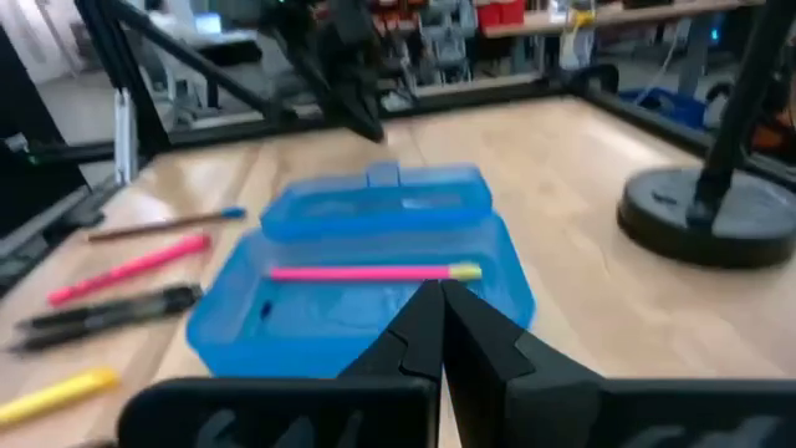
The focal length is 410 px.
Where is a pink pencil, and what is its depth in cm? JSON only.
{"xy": [343, 275], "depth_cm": 33.4}
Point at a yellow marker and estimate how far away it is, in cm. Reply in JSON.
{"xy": [62, 393], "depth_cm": 25.2}
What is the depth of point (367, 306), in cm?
30.3
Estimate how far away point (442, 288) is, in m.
0.098
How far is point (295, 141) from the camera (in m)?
0.642
